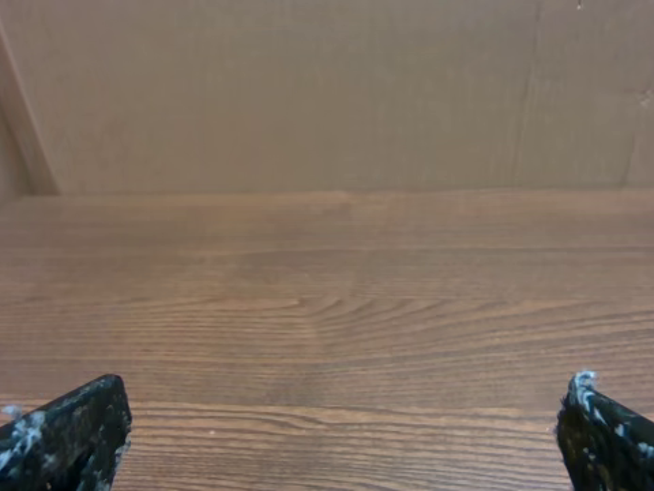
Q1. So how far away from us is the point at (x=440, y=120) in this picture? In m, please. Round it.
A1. I'd say 0.57 m.

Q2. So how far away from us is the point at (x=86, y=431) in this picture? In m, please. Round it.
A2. I'd say 0.08 m.

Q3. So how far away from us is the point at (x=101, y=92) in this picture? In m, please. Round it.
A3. I'd say 0.61 m.

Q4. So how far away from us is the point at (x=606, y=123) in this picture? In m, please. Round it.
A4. I'd say 0.54 m.

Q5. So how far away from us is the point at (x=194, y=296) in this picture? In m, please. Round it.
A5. I'd say 0.43 m.

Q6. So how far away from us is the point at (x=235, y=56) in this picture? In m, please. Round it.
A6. I'd say 0.56 m.

